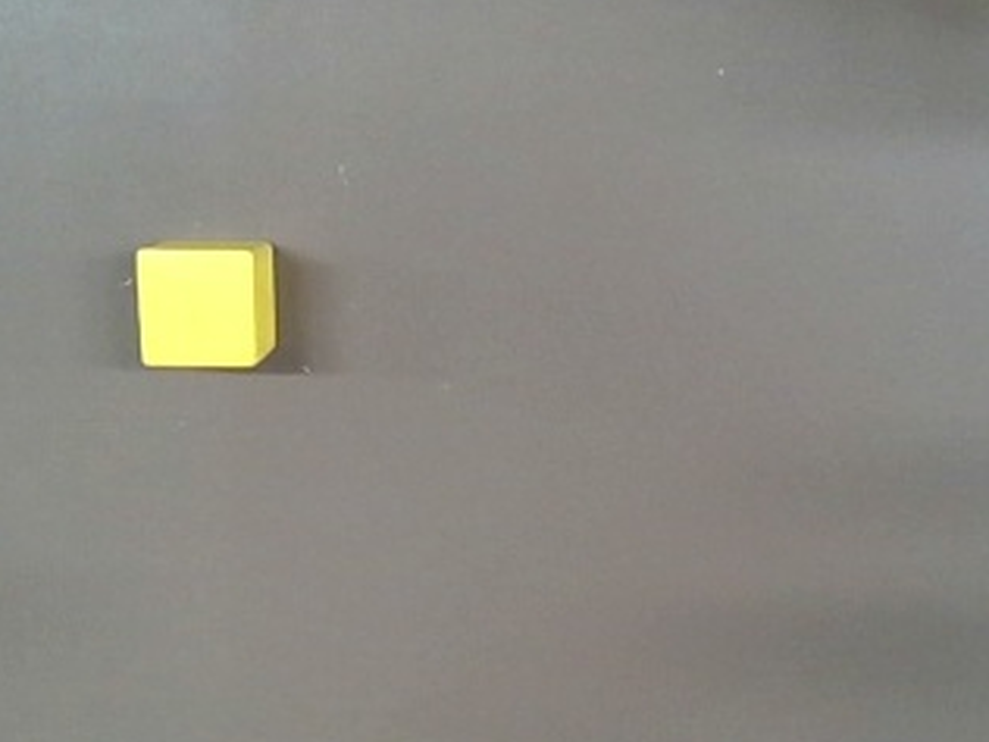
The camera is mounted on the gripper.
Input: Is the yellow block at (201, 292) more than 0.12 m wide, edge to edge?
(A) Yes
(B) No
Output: B
